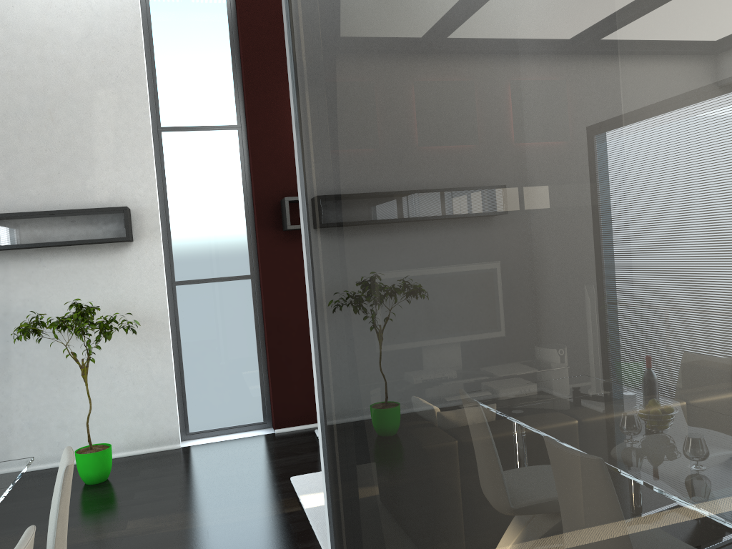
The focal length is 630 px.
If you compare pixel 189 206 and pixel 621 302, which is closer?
pixel 621 302

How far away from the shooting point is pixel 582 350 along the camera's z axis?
60 cm

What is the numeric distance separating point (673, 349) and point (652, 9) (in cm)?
26

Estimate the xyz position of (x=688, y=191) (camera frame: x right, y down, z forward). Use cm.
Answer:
(23, -6, 46)

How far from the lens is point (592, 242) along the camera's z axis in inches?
22.5

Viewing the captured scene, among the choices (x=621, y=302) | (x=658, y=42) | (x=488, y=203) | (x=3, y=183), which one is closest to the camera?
(x=658, y=42)

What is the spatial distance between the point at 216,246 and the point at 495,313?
18.9ft

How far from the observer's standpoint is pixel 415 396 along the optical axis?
109 centimetres

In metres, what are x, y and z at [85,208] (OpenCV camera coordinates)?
(-2.56, -0.60, 5.77)

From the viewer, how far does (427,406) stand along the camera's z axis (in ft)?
3.40

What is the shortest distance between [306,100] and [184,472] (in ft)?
14.2

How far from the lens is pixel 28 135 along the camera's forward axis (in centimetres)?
564

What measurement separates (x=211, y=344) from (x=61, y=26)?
3.22 meters

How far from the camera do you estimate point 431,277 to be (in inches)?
38.1

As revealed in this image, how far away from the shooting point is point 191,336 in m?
6.25

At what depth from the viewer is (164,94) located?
6.15 meters

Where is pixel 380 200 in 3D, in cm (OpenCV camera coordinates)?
(3, -14, 119)

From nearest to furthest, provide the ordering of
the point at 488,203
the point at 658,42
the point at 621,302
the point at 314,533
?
the point at 658,42 → the point at 621,302 → the point at 488,203 → the point at 314,533

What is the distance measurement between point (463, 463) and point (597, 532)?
0.32m

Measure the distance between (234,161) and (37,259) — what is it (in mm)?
2016

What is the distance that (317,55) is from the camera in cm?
160

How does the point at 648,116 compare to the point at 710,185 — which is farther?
the point at 648,116

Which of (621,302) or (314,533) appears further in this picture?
(314,533)
